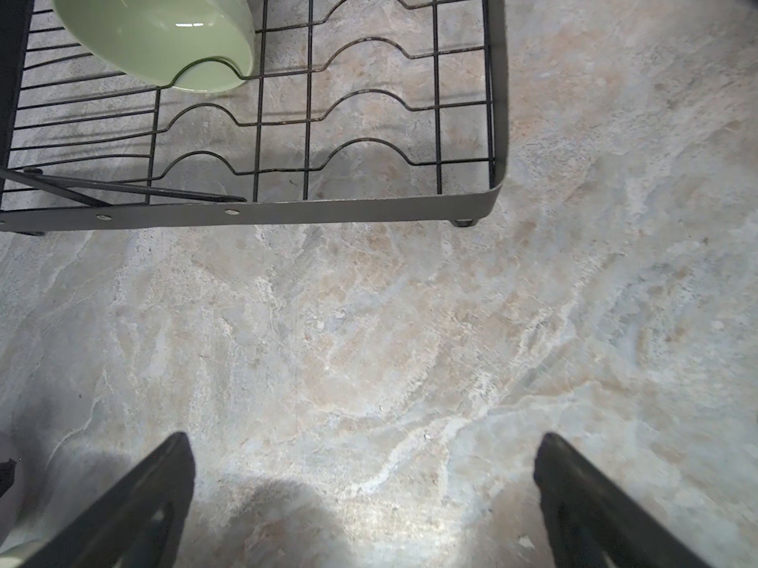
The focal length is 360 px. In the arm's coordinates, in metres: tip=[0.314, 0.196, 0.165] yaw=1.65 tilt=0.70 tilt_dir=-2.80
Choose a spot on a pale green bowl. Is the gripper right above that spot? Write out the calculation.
Pale green bowl: at (152, 19)
Spot straight below the gripper: (419, 380)
Error right in the image ≈ -0.181 m
Error up in the image ≈ 0.234 m
Image right, in the arm's axes = (cos(yaw), sin(yaw)) = (cos(1.65), sin(1.65)) = (-0.079, 0.997)
Image up, in the arm's axes = (-sin(yaw), cos(yaw)) = (-0.997, -0.079)
Move = error right × image right + error up × image up = -0.181 × (-0.079, 0.997) + 0.234 × (-0.997, -0.079) = (-0.219, -0.199) m
Goal = tip + move = (0.314, 0.196) + (-0.219, -0.199) = (0.095, -0.003) m
Length of the move = √((-0.219)² + (-0.199)²) = 0.296 m
Lined up (within 0.02 m)? 0.296 ≥ 0.02, so no
